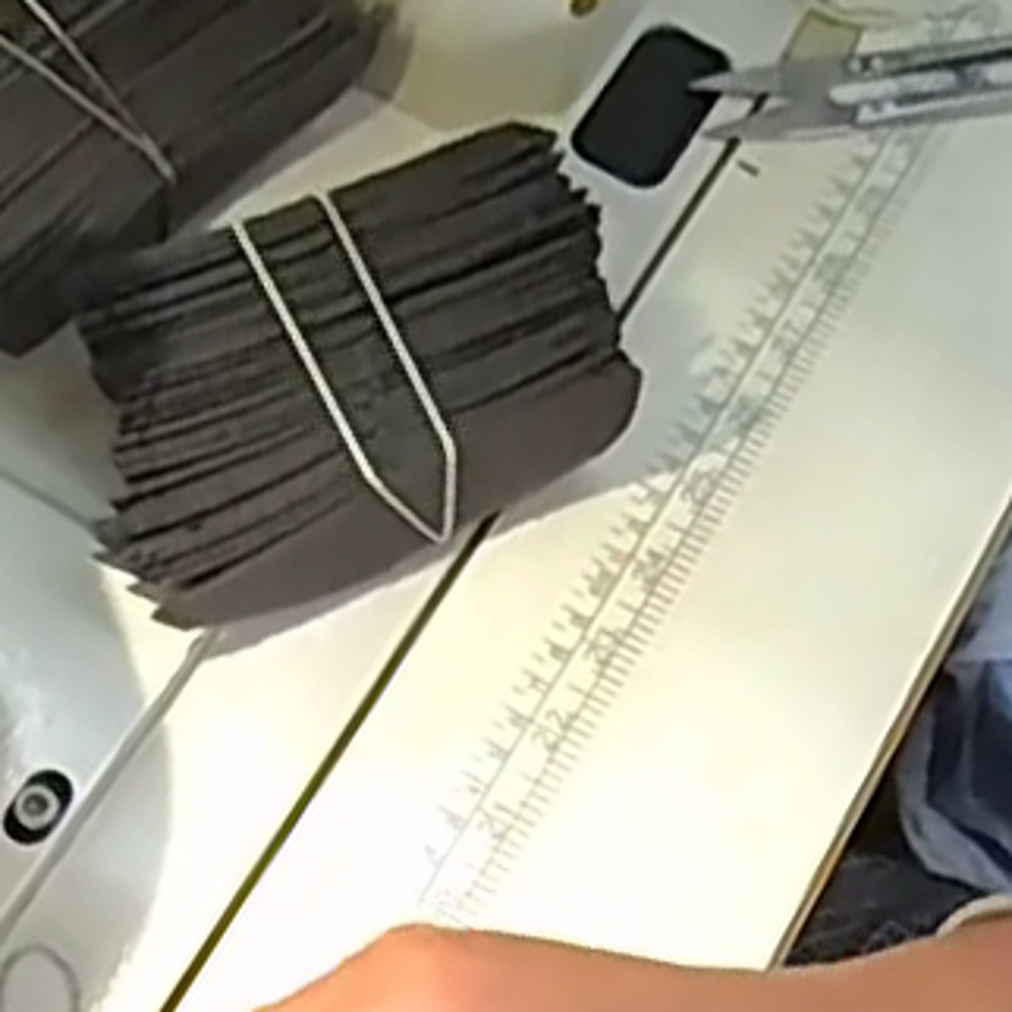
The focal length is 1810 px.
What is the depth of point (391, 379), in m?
0.40
